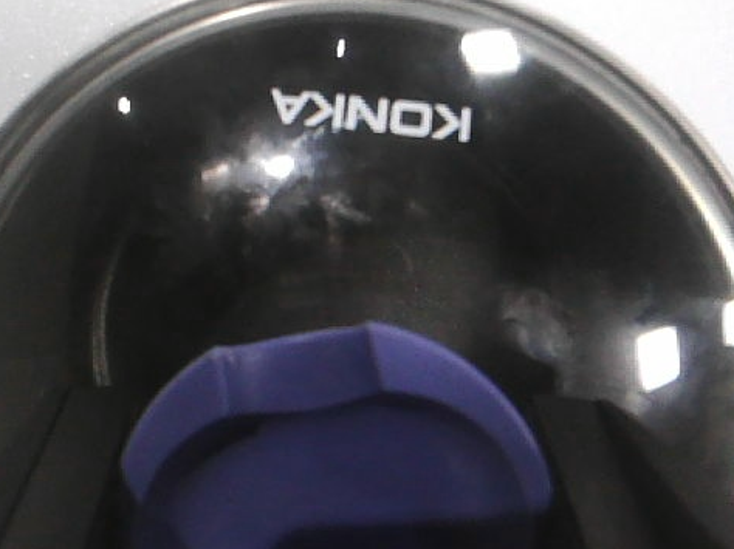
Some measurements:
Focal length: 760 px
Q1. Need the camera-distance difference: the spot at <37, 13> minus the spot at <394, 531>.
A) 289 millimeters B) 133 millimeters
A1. B

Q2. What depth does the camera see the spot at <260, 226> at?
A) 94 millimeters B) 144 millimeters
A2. B

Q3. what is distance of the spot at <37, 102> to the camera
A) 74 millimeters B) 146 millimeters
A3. B

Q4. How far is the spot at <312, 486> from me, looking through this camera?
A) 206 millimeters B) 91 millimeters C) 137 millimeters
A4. B

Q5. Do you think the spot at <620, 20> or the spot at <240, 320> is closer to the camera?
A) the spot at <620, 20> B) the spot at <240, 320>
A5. B

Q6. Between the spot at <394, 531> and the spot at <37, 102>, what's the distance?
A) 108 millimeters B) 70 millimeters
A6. A

